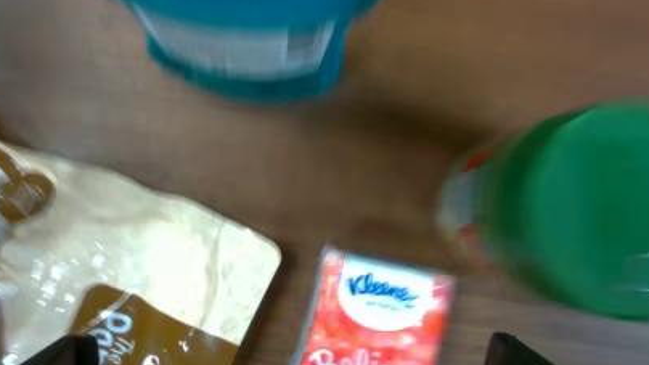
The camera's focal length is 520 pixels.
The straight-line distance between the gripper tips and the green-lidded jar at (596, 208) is 11.1 cm.
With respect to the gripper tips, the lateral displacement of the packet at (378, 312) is 3.6 cm right.
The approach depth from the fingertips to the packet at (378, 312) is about 9.0 cm.
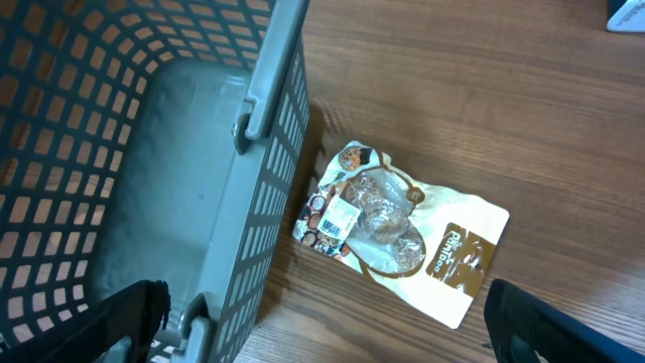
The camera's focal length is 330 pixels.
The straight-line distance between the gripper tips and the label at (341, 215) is 31.3 cm.
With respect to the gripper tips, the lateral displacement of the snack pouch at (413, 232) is 11.0 cm right.
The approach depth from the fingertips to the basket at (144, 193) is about 32.3 cm.
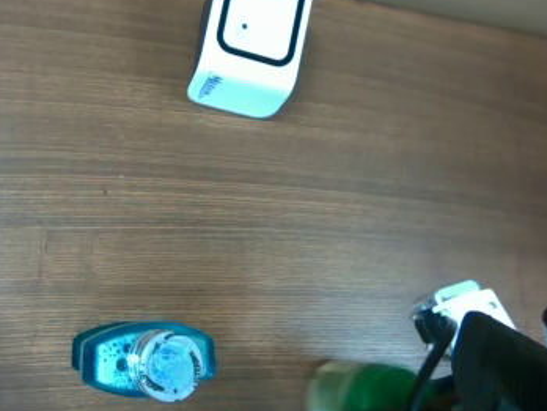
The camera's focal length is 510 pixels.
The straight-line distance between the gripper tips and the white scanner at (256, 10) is 39.1 cm.
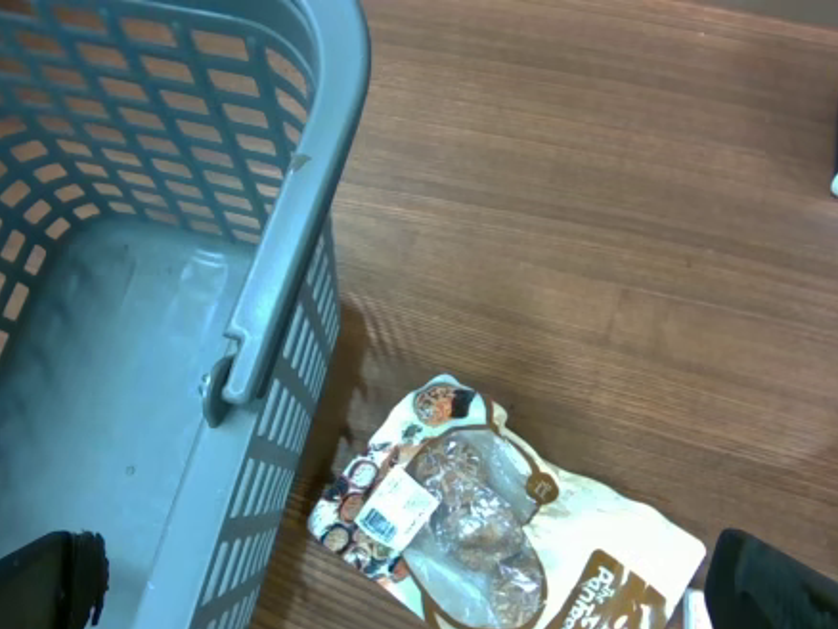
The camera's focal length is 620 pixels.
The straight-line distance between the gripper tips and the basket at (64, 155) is 41.6 cm.
